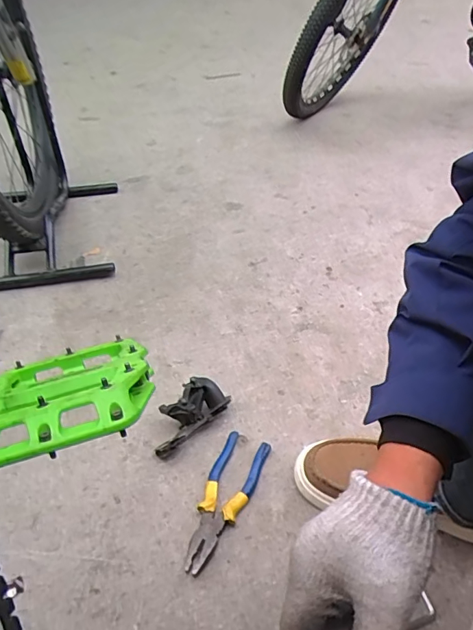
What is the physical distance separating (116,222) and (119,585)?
803 mm

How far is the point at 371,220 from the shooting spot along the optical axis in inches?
43.37

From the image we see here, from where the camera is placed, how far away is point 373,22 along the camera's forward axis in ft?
4.117

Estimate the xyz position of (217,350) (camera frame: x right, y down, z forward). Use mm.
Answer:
(-34, 63, 814)

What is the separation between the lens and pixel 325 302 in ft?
2.945

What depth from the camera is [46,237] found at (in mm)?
986

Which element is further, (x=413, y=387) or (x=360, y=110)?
(x=360, y=110)

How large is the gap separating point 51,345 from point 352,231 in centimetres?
69.7

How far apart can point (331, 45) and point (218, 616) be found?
1357mm

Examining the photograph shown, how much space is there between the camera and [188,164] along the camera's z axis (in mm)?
1310

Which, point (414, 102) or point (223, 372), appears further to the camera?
point (414, 102)

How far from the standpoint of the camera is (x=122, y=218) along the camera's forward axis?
3.665 feet

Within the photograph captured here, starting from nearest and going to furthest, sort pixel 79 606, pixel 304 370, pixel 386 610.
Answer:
1. pixel 386 610
2. pixel 79 606
3. pixel 304 370

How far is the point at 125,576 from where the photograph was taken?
0.551 metres

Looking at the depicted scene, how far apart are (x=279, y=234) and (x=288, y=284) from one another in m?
0.173

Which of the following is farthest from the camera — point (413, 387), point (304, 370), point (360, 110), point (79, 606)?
point (360, 110)

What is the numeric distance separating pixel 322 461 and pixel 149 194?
86.1cm

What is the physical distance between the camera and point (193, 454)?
671mm

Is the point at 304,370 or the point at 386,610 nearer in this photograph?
the point at 386,610

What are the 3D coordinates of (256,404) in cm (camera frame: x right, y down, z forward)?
(3.1, 14.2, 72.8)

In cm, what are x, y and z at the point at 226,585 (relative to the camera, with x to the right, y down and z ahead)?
(-1.2, 32.2, 54.4)

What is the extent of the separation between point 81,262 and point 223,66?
131.1 cm

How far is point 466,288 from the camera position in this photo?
362 millimetres
